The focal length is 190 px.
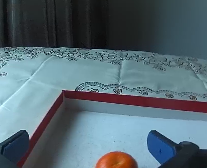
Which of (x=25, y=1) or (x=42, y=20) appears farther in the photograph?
(x=42, y=20)

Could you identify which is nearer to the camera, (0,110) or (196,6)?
(0,110)

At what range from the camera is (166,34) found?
110.2cm

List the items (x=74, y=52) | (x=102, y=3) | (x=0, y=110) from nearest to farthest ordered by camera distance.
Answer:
(x=0, y=110), (x=74, y=52), (x=102, y=3)

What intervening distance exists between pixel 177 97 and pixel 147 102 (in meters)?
0.11

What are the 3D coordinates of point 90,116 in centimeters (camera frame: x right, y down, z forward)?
(-2.1, 5.1, 29.5)

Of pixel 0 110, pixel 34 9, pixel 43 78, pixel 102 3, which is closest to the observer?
pixel 0 110

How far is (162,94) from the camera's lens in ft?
1.21

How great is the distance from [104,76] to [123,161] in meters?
0.27

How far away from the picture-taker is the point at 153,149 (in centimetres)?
13.1

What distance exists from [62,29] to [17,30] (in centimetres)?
28.9

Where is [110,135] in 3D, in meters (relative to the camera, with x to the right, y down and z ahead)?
(0.011, 0.072, 0.259)

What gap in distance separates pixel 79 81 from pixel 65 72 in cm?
5.4

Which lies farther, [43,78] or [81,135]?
[43,78]

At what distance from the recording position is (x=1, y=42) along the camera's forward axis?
2.201 feet

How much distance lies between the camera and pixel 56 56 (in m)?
0.54

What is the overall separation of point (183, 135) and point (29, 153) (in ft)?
0.70

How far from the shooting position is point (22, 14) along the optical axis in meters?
0.70

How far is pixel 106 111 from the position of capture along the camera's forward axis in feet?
0.99

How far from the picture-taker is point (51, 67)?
456 mm

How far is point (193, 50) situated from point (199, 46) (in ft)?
0.16

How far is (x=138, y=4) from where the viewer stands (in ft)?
3.65

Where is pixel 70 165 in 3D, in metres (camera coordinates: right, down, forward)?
(-0.039, 0.097, 0.208)
